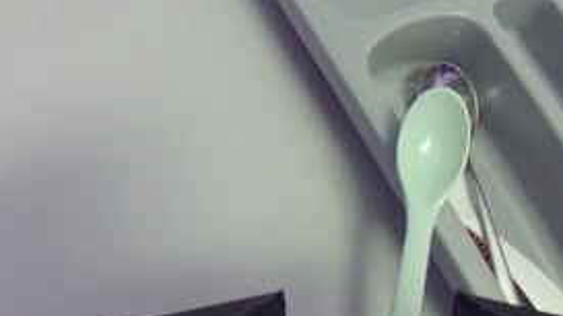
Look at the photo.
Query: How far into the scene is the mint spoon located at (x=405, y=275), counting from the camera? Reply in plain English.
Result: The depth is 14.1 cm.
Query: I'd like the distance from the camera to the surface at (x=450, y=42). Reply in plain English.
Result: Around 18.8 cm.
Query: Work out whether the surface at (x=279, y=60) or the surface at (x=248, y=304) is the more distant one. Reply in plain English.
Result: The surface at (x=279, y=60), by depth.
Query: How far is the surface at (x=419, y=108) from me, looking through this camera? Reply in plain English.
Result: The surface at (x=419, y=108) sits about 16.0 cm away.
